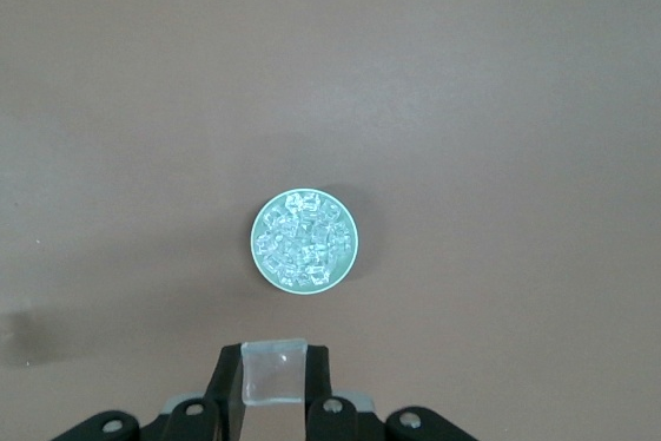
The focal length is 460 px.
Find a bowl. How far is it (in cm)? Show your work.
Location: (258, 241)
Opposite edges: (250, 241), (358, 241)
Span in pixels = 358 − 250 = 108 px
Real span ≈ 13.7 cm
Depth = focal length × real span / span in pixels = 460 × 13.7 / 108 = 58.4 cm
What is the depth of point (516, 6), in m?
0.59
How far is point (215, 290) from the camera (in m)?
0.63
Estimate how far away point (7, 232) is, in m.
0.63
